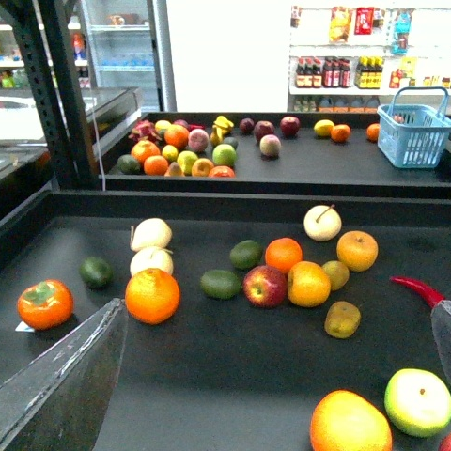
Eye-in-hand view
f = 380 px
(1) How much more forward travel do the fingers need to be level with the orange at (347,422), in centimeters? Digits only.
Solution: 19.2
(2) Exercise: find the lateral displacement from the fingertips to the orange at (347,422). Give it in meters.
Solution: right: 0.111
